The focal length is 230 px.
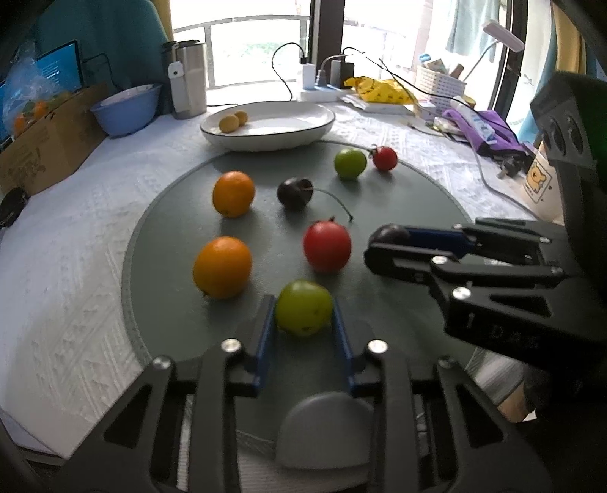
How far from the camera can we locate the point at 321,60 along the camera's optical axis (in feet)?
1.42

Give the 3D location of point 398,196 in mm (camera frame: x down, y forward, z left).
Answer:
(-46, 204, -92)

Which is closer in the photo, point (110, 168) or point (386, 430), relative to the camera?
point (386, 430)

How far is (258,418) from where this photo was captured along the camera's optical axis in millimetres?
89

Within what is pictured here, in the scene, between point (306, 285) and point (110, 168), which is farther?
point (110, 168)

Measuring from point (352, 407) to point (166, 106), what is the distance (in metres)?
0.57

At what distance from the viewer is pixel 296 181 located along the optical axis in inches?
6.81

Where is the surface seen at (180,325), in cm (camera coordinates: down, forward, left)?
(4.8, 11.9, 7.2)

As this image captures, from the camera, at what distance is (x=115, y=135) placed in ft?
1.01

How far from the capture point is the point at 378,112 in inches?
14.93

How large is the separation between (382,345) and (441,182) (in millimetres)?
236

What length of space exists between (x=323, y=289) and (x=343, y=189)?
12.5cm

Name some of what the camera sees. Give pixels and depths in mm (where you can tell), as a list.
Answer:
- round grey mat [398, 189]: 211 mm
- blue bowl [127, 108]: 274 mm
- white plate [288, 138]: 218 mm
- white basket [440, 81]: 340 mm
- steel tumbler [188, 77]: 298 mm
- cardboard box [49, 144]

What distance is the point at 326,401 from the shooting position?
89 mm

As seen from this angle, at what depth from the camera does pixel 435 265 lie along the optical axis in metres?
0.09

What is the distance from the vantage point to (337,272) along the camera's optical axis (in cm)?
14.8

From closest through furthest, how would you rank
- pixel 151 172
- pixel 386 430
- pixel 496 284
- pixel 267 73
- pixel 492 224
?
pixel 386 430
pixel 496 284
pixel 492 224
pixel 151 172
pixel 267 73

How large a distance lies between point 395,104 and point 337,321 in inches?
18.21
